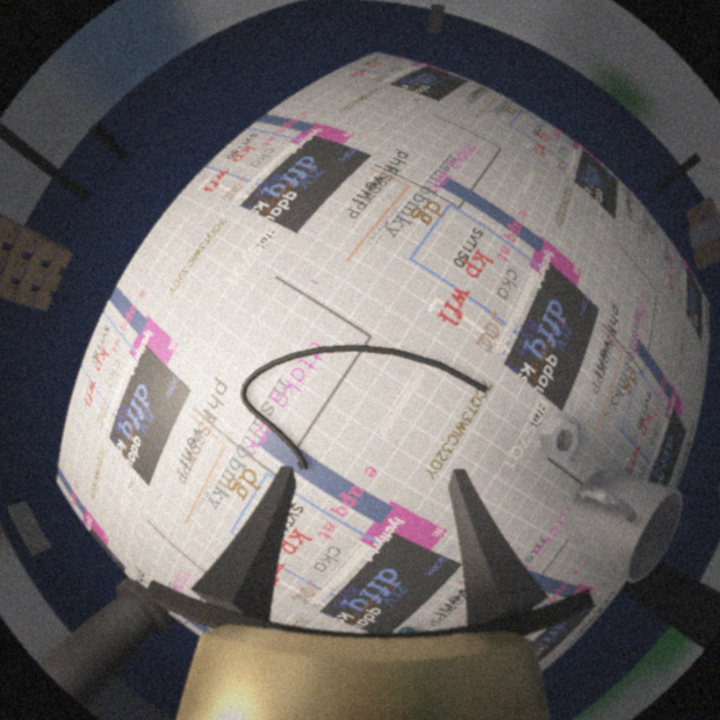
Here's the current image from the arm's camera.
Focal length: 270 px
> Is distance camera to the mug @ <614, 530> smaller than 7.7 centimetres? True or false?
false
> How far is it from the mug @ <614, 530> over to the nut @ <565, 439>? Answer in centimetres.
approx 9.9 centimetres
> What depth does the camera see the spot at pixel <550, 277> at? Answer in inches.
Approximately 8.4 inches.
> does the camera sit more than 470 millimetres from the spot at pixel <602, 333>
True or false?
false
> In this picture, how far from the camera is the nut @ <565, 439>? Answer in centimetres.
Roughly 19.0 centimetres.
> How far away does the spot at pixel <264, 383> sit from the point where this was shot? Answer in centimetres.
20.9 centimetres or so.
